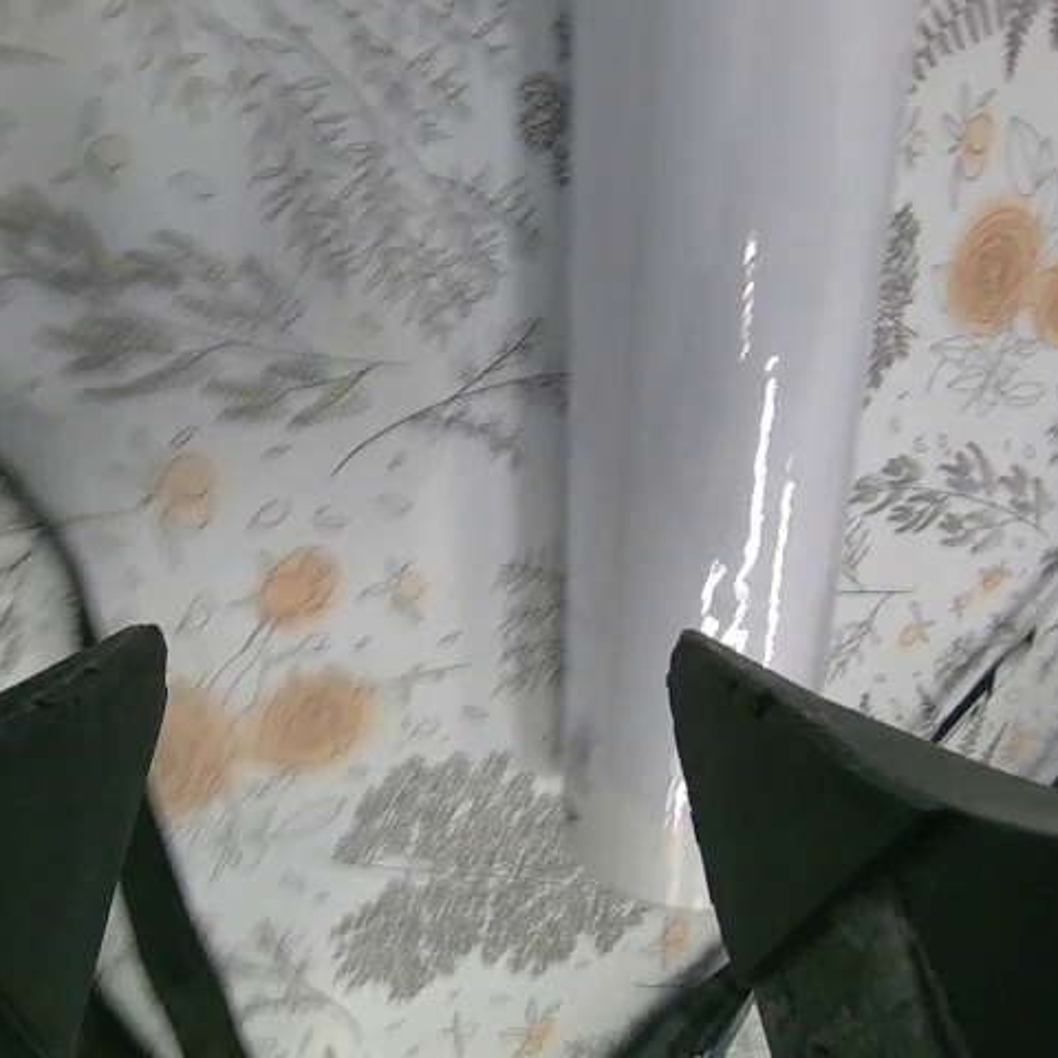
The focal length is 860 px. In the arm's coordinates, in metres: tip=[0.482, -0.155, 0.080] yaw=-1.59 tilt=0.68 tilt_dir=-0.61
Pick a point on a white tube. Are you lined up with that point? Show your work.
White tube: pixel (735, 120)
Spot straight below the gripper: (299, 537)
Offset right in the picture ~ 0.072 m
Offset up in the picture ~ 0.090 m
Picture right, in the arm's axes = (cos(yaw), sin(yaw)) = (cos(-1.59), sin(-1.59)) = (-0.019, -1.000)
Picture up, in the arm's axes = (-sin(yaw), cos(yaw)) = (1.000, -0.019)
Move = offset right * picture right + offset up * picture up = 0.072 * (-0.019, -1.000) + 0.090 * (1.000, -0.019) = (0.089, -0.074) m
Target = tip + move = (0.482, -0.155) + (0.089, -0.074) = (0.571, -0.229) m
Distance to move = sqrt(0.089**2 + (-0.074)**2) = 0.116 m
Lined up (within 0.02 m)? 0.116 >= 0.02, so no
